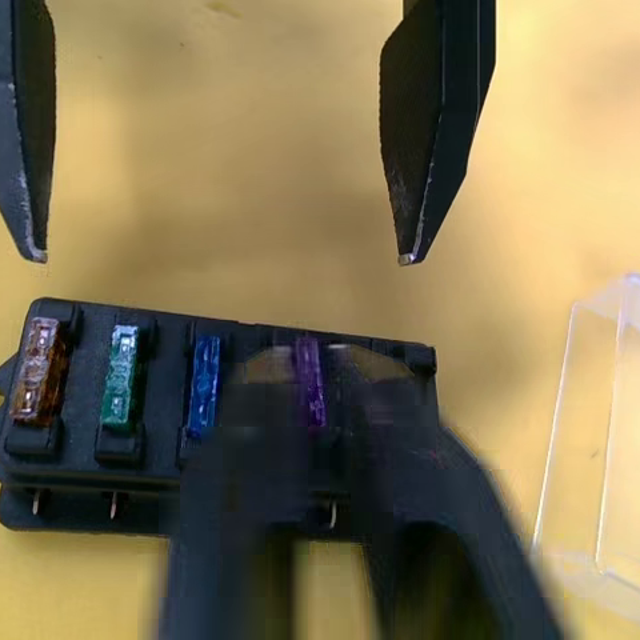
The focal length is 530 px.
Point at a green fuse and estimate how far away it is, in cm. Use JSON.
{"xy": [115, 416], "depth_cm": 10.1}
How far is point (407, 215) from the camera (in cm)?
11.0
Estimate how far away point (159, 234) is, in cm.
15.0
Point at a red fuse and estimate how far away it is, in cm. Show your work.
Pixel: (35, 406)
Edge pixels: (31, 425), (54, 321)
Span in pixels = √((54 - 31)² + (425 - 321)²) = 107 px
Actual span ≈ 2.1 cm
Distance = focal length × actual span / span in pixels = 530 × 2.1 / 107 = 10.4 cm
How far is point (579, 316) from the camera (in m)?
0.17
